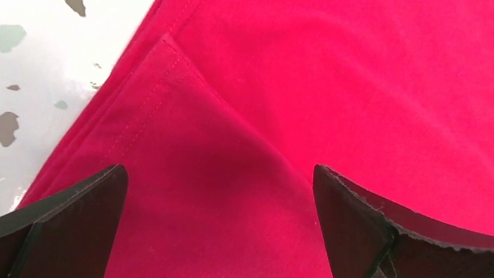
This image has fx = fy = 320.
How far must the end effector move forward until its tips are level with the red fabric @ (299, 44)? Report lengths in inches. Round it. About 3 inches
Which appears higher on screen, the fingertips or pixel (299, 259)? The fingertips
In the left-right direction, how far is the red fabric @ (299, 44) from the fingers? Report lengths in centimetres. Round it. Right: 5 centimetres
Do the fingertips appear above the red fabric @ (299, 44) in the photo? No
